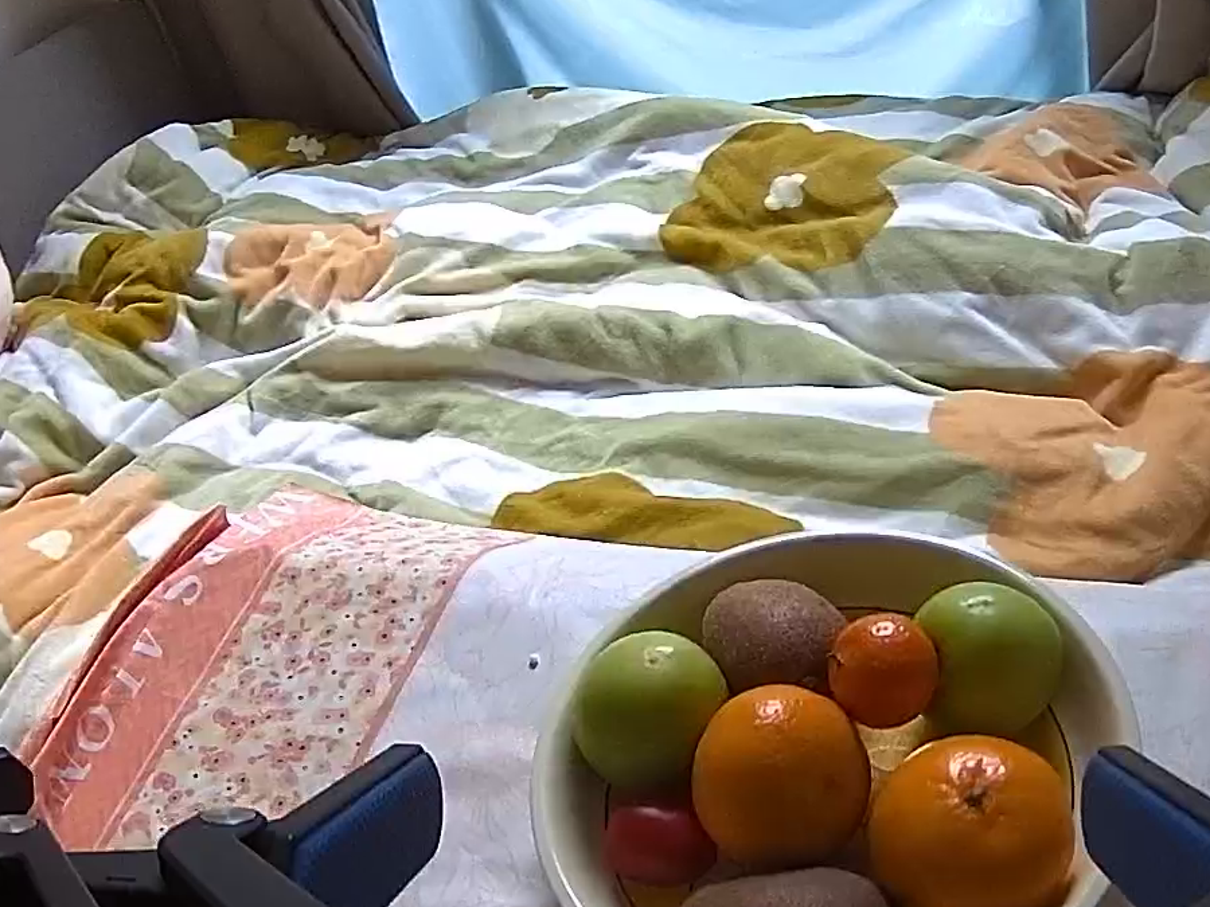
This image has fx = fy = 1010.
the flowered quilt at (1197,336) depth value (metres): 0.778
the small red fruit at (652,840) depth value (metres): 0.312
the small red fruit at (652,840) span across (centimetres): 3.7
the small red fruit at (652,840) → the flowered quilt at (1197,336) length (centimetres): 67.1
